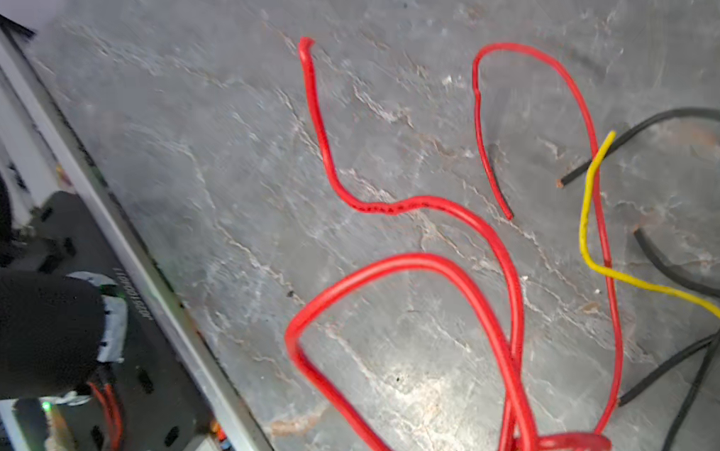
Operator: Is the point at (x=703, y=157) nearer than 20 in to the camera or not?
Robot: yes
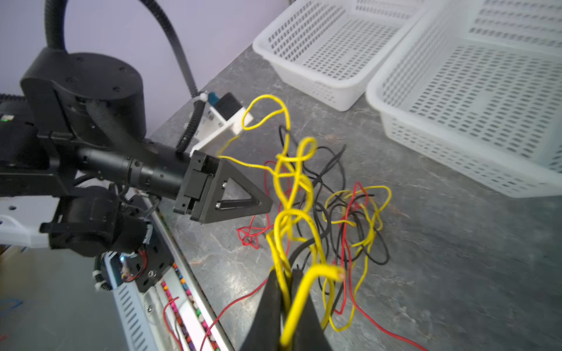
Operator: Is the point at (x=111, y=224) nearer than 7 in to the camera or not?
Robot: no
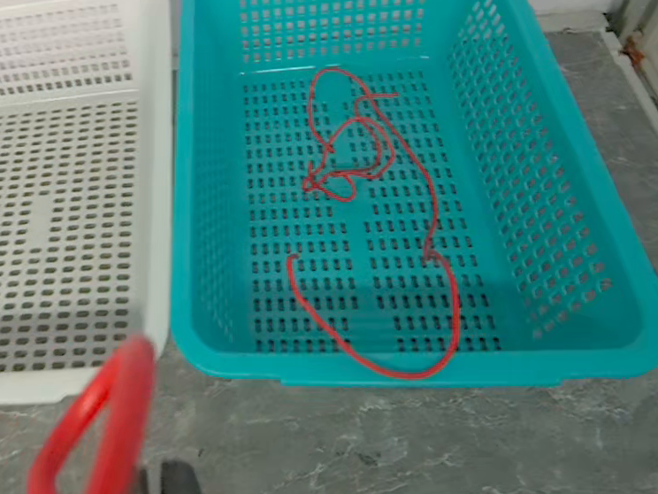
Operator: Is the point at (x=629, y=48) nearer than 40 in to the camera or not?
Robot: yes
